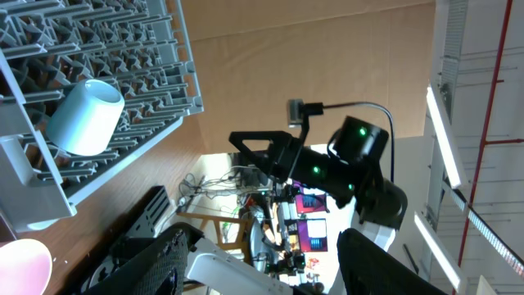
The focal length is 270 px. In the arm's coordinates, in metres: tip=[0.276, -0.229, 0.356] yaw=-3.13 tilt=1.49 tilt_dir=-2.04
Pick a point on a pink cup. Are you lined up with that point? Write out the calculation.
Pink cup: at (26, 265)
Going straight down, the gripper lands: left of the picture
Offset right in the picture ≈ 0.150 m
Offset up in the picture ≈ 0.032 m
Picture right, in the arm's axes = (cos(yaw), sin(yaw)) = (cos(-3.13), sin(-3.13)) = (-1.000, -0.012)
Picture up, in the arm's axes = (-sin(yaw), cos(yaw)) = (0.012, -1.000)
Move = offset right * picture right + offset up * picture up = 0.150 * (-1.000, -0.012) + 0.032 * (0.012, -1.000) = (-0.150, -0.034) m
New position = tip + move = (0.276, -0.229) + (-0.150, -0.034) = (0.126, -0.263) m
Length of the move = sqrt((-0.150)^2 + (-0.034)^2) = 0.154 m
Lined up (within 0.02 m)? 0.154 >= 0.02, so no
